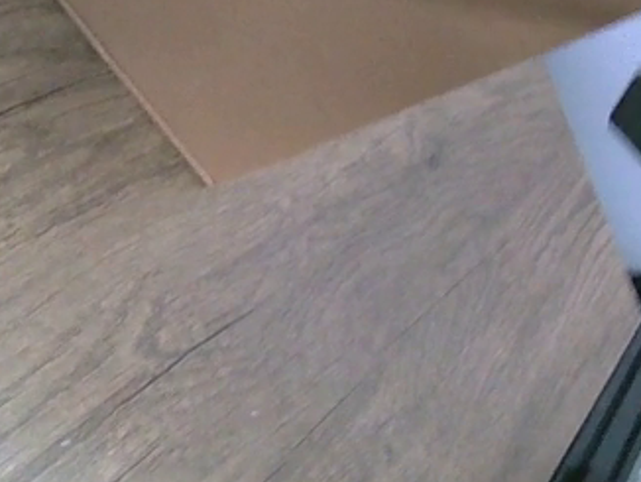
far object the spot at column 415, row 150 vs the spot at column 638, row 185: the spot at column 638, row 185
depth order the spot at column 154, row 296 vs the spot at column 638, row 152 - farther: the spot at column 154, row 296
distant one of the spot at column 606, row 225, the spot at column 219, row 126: the spot at column 606, row 225
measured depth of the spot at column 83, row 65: 27 centimetres
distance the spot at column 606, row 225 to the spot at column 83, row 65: 40 centimetres
